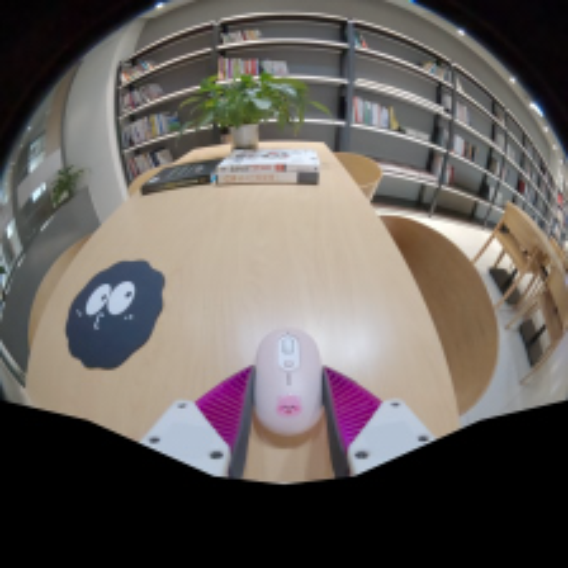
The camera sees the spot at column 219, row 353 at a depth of 220 millimetres.
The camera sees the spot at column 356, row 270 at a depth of 309 millimetres.
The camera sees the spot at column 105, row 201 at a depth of 1766 millimetres.
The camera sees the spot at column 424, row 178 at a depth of 1755 millimetres.
